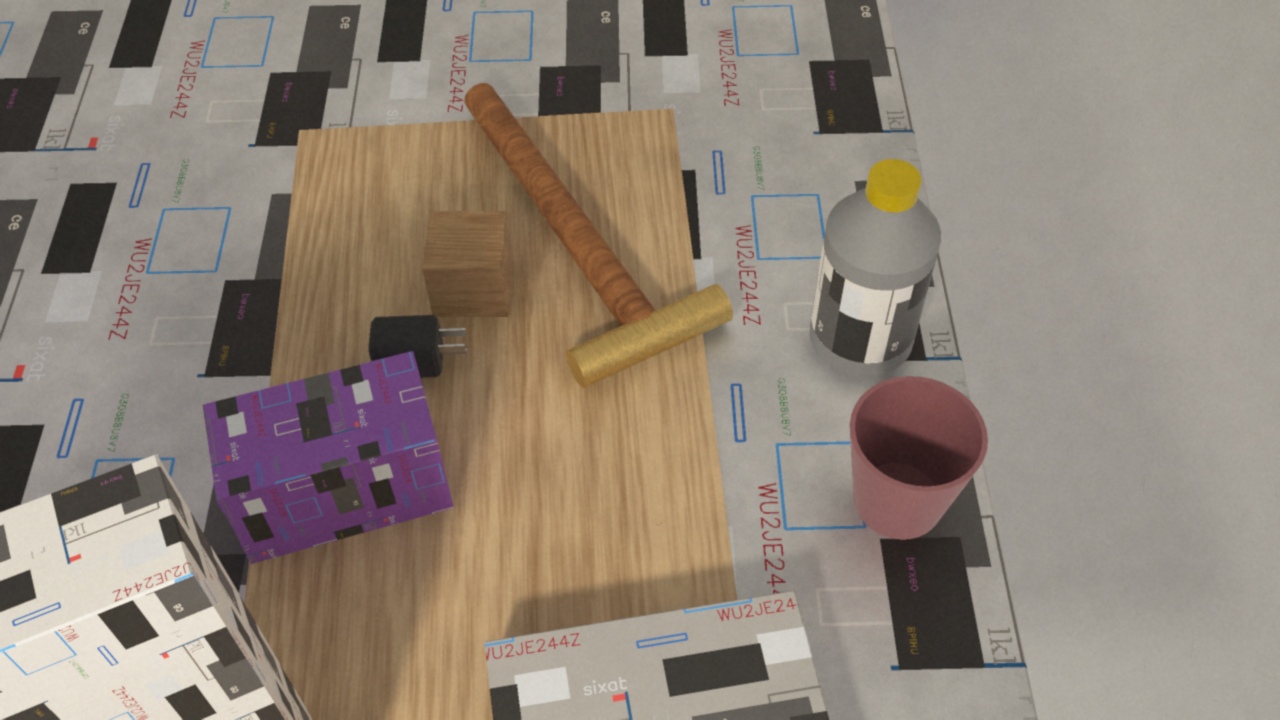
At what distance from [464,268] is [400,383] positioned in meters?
0.114

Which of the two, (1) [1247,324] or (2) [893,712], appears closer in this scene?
(2) [893,712]

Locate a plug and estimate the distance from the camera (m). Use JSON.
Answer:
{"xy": [415, 339], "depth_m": 0.808}

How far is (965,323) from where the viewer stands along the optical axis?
2.008 metres

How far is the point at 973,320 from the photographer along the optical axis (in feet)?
6.600

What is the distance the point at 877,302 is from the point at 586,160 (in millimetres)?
278

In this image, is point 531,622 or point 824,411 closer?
point 531,622

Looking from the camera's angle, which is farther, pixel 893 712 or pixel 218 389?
pixel 218 389

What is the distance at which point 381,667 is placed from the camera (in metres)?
0.718

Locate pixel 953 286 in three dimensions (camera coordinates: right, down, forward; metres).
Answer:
(0.500, -0.117, 2.052)

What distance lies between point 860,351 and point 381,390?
29.8cm

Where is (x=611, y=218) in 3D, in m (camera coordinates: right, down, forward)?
(-0.020, -0.101, 0.915)

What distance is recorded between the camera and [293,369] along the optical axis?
839 mm

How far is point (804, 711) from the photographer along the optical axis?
66.1 cm

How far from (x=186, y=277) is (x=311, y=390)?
211 mm

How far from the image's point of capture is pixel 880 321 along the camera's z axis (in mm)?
786

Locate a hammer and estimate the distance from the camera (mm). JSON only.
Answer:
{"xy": [595, 259], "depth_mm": 860}

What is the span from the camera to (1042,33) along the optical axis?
94.92 inches

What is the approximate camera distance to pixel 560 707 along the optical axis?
0.663 meters
